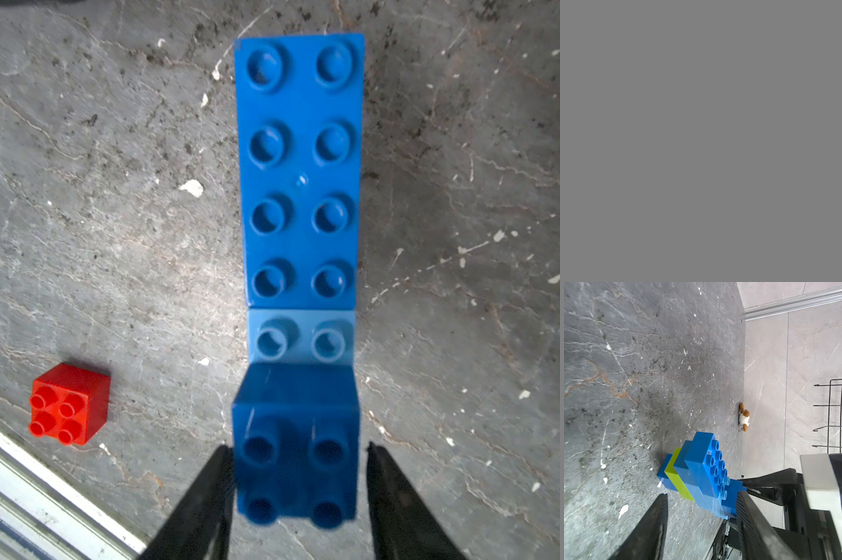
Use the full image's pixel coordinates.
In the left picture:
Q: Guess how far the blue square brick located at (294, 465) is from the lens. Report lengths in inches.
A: I'd estimate 3 inches.
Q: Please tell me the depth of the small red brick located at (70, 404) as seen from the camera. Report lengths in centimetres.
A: It's about 18 centimetres away.
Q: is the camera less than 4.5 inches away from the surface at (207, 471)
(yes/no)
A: Yes.
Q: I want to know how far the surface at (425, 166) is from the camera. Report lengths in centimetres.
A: Around 15 centimetres.
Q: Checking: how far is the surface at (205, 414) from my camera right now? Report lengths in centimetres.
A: Roughly 19 centimetres from the viewpoint.
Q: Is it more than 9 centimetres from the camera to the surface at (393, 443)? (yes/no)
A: Yes.
